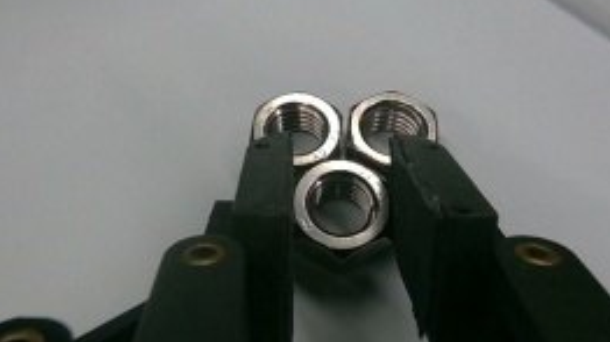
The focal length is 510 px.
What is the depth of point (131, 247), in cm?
11.5
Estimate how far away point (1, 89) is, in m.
0.14
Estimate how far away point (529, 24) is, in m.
0.15
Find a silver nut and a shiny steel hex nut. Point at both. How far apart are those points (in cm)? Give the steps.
Silver nut: pixel (299, 115), depth ≈ 11.2 cm
Shiny steel hex nut: pixel (338, 180), depth ≈ 9.7 cm
Difference in the image plane ≈ 1.5 cm
Depth difference = 11.2 - 9.7 = 1.5 cm
Straight-line distance = √(difference in the image plane² + depth difference²) = √(1.5² + 1.5²) = 2.1 cm
